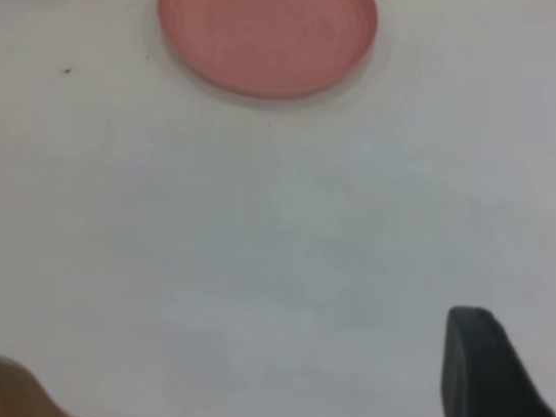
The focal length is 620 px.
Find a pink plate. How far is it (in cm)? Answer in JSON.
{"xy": [266, 21], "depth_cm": 59.3}
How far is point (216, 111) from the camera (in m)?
0.538
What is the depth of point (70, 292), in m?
0.444
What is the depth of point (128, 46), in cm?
56.8
